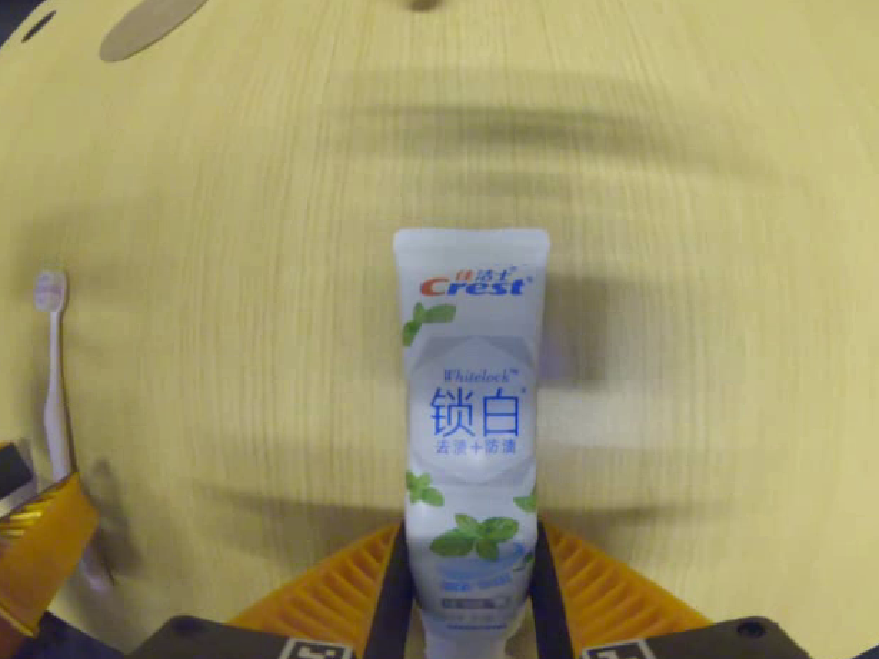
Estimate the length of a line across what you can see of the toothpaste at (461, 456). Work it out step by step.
Real size ≈ 3.3 cm
Edges: (406, 456), (536, 457)
Apparent size = sqrt((536 - 406)^2 + (457 - 456)^2) = 130 px
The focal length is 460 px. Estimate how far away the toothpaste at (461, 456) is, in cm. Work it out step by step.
Depth = focal length * real size / apparent size = 460 * 3.3 / 130 = 11.7 cm
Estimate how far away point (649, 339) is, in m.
0.142
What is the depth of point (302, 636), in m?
0.073
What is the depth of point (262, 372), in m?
0.146
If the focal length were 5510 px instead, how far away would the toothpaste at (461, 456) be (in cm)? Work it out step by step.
Depth = focal length * real size / apparent size = 5510 * 3.3 / 130 = 139.9 cm
